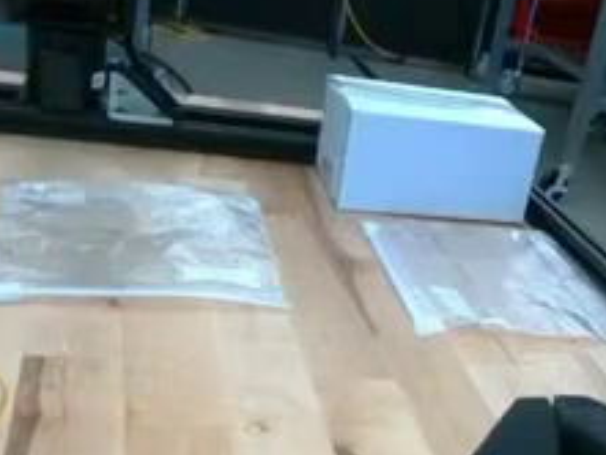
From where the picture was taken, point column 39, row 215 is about 58.3 cm away.
